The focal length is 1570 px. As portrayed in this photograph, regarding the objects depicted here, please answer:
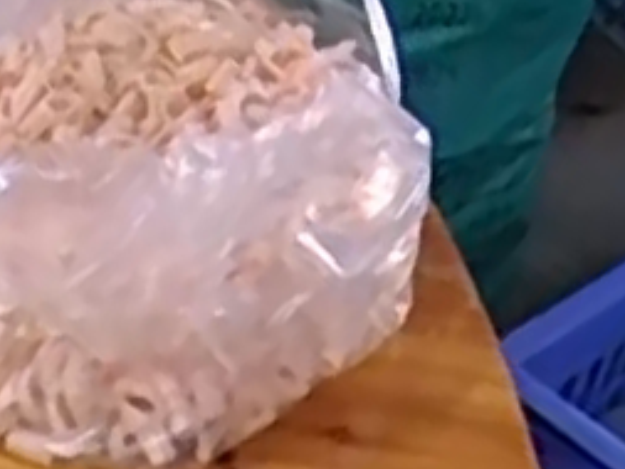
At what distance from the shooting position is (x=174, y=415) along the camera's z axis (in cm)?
40.8

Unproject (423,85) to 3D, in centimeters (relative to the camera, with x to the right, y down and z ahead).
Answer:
(8.1, -11.0, 117.0)

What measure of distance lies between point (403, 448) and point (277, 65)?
149 millimetres

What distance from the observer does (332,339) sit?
1.410 ft

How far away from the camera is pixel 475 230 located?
1.266 meters

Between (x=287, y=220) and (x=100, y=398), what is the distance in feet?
0.257

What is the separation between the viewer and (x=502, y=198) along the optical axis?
125.1cm

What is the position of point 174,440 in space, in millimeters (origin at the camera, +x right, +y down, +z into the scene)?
(-36, 54, 408)

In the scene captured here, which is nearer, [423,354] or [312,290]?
[312,290]

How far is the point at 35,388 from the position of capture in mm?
404

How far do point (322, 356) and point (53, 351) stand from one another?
0.074m

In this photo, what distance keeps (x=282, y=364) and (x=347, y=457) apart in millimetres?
32

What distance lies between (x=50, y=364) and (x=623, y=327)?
0.790 metres

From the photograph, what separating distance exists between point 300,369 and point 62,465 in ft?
0.226

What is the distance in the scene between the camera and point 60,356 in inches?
15.81

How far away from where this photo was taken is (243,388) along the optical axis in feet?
1.375

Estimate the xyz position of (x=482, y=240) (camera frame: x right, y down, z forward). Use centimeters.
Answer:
(13.5, 0.5, 127.4)

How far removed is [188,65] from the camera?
20.77 inches

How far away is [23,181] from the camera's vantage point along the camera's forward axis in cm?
38.7
